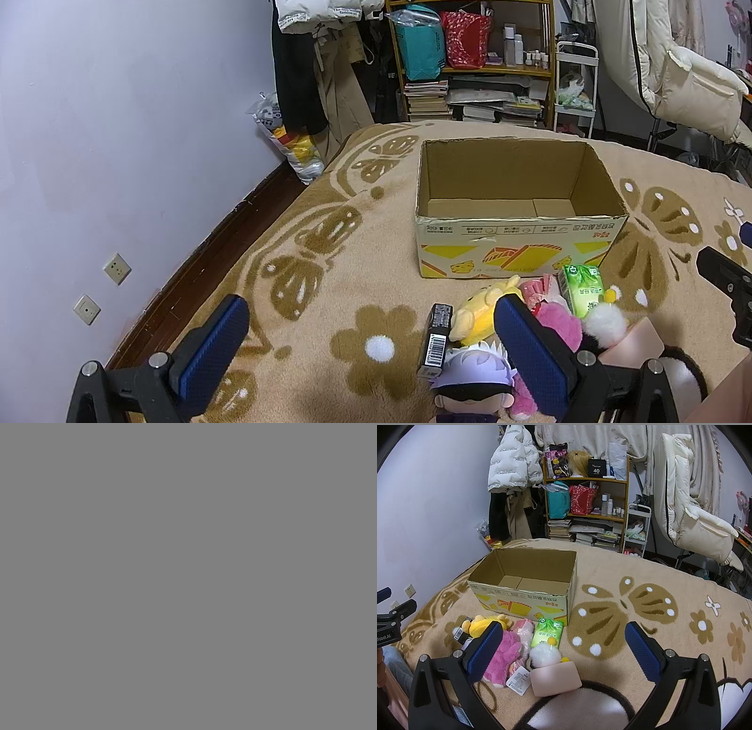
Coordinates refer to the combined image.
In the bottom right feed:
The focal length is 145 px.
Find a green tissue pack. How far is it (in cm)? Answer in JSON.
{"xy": [548, 631], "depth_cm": 28.0}
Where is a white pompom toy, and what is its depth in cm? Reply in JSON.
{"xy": [546, 656], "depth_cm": 22.6}
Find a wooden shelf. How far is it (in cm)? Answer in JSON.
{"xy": [607, 517], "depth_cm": 106.5}
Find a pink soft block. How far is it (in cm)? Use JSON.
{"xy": [556, 678], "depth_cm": 19.1}
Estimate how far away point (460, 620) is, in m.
0.322
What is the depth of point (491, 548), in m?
1.241
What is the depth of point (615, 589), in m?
0.406
